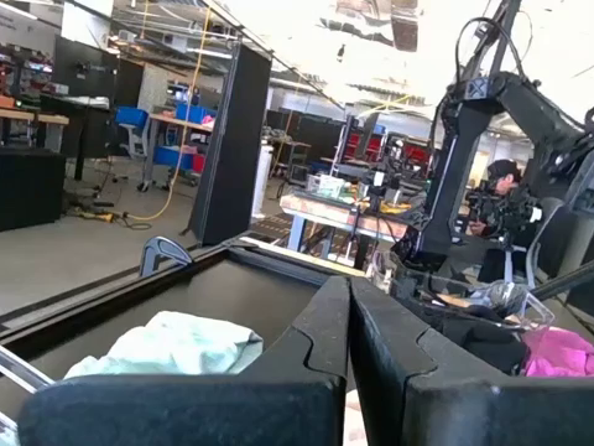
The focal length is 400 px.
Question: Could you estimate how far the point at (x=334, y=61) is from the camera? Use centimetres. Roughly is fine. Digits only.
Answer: 503

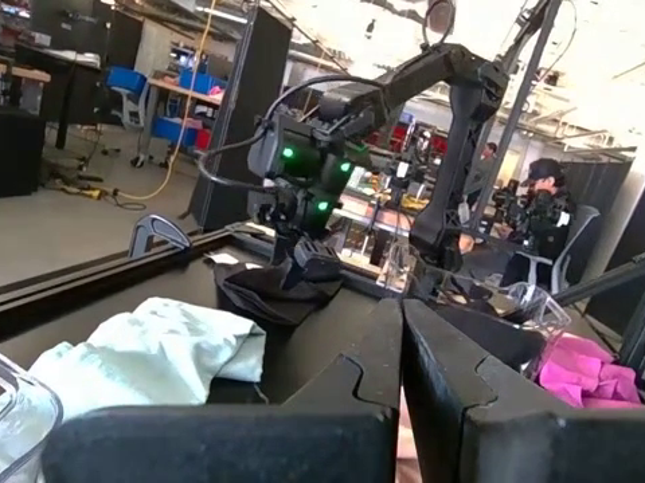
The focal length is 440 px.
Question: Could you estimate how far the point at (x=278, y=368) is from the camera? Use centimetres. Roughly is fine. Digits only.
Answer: 47

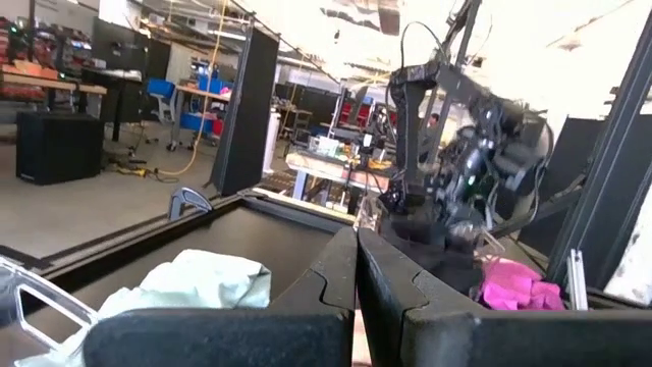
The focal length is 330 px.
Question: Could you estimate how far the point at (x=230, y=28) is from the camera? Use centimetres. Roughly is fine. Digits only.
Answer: 499

